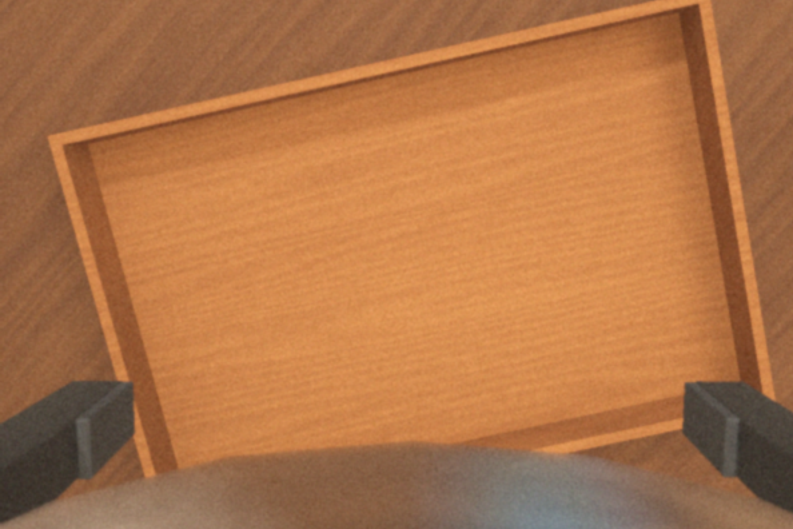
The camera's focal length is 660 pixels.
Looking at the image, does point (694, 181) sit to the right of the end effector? Yep.
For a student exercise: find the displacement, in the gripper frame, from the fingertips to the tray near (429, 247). Right: 6 millimeters; up: 10 millimeters; forward: 127 millimeters.
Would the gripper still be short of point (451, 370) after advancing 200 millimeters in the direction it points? Nope.
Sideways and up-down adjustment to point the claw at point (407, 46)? Left: 1 millimeter; up: 85 millimeters.
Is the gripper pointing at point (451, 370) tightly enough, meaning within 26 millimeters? Nope.
